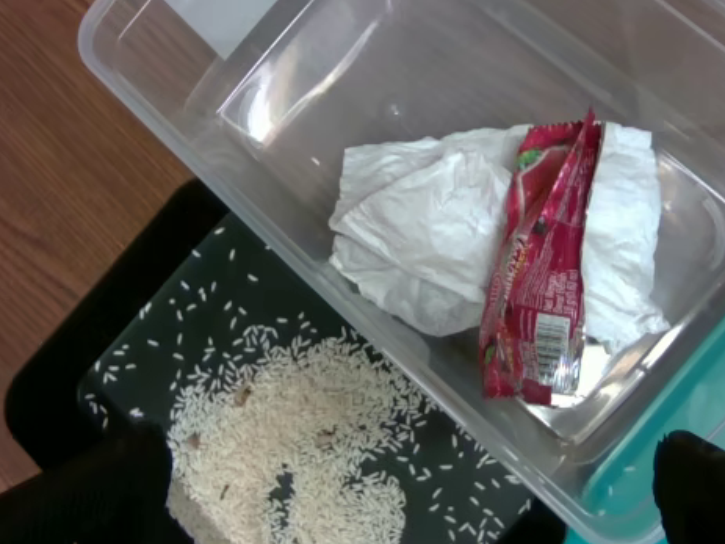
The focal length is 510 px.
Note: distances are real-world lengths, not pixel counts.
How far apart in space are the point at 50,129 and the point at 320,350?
238 mm

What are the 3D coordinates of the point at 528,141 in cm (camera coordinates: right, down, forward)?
(8.2, -6.4, 24.3)

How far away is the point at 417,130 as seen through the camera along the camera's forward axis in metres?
0.30

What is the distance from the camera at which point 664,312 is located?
0.855 feet

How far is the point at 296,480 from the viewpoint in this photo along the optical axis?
0.988 feet

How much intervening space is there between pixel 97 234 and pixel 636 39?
0.33 metres

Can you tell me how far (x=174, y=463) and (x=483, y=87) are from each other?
29.2 cm

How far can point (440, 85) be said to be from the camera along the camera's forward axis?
0.30m

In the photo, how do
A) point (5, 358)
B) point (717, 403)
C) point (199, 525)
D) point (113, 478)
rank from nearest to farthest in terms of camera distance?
point (113, 478) < point (717, 403) < point (199, 525) < point (5, 358)

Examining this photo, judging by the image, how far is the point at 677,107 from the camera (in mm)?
254

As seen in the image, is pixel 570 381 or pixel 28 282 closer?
pixel 570 381

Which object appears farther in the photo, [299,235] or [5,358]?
[5,358]

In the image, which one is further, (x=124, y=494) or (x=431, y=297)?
(x=431, y=297)

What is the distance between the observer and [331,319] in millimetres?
305

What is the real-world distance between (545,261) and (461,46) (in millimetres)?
151

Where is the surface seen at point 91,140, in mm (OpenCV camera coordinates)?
(-177, -87, 353)

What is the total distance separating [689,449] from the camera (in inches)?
3.15

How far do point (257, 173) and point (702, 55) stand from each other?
235 millimetres

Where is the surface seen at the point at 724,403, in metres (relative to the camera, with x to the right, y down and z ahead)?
(0.192, 0.070, 0.250)

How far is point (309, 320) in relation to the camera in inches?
12.11

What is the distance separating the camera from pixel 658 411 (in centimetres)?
25.2

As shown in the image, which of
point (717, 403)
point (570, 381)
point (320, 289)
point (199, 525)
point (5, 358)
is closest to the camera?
point (320, 289)

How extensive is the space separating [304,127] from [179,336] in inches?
5.86
